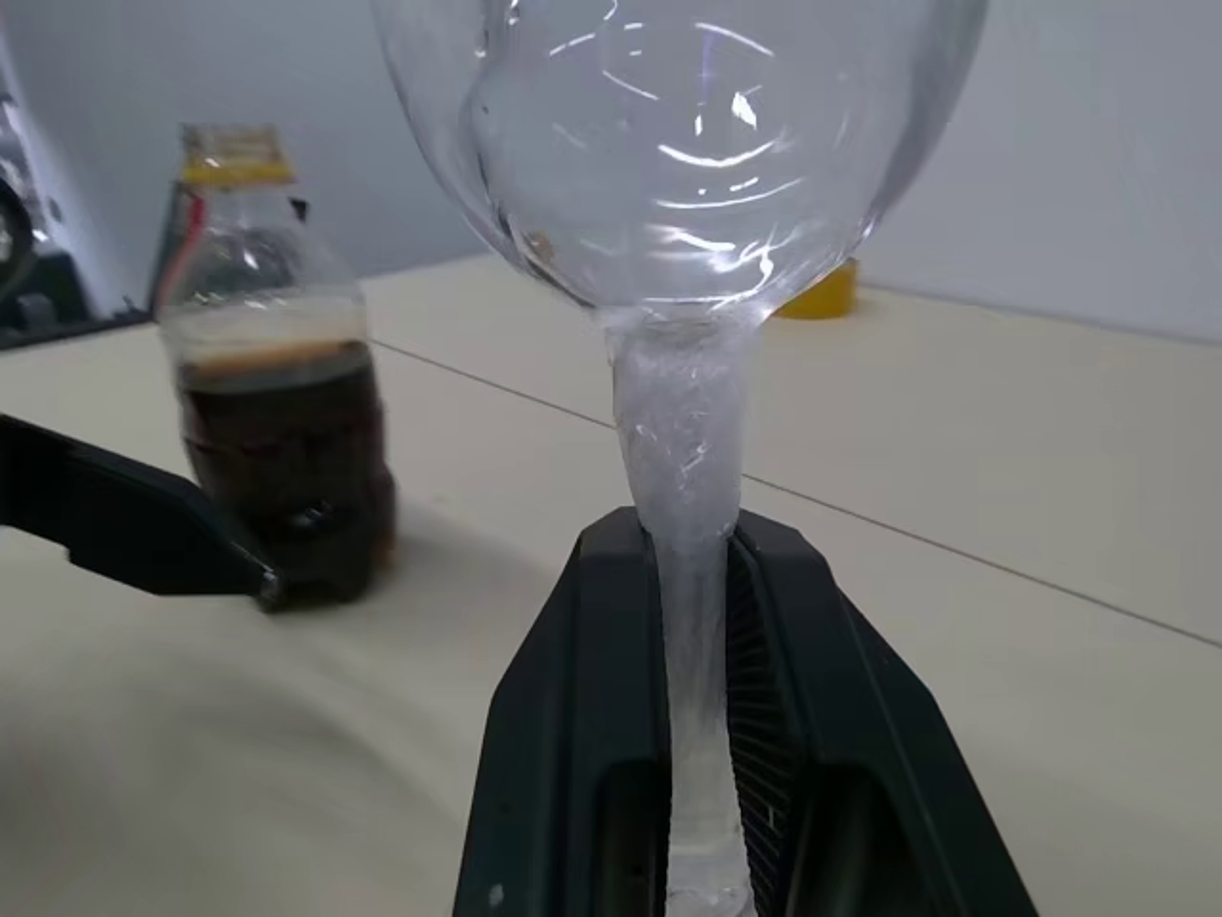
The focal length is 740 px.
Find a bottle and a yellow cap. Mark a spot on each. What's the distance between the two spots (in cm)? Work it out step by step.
Bottle: at (260, 310), depth ≈ 24.6 cm
Yellow cap: at (226, 157), depth ≈ 24.4 cm
Difference across the image ≈ 5.3 cm
Depth difference = 24.6 − 24.4 = 0.2 cm
Total distance = √(difference across the image² + depth difference²) = √(5.3² + 0.2²) = 5.3 cm
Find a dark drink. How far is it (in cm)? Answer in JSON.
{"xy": [281, 421], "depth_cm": 24.8}
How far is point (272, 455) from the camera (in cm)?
25.0
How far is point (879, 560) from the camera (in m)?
0.292
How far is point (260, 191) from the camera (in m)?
0.252
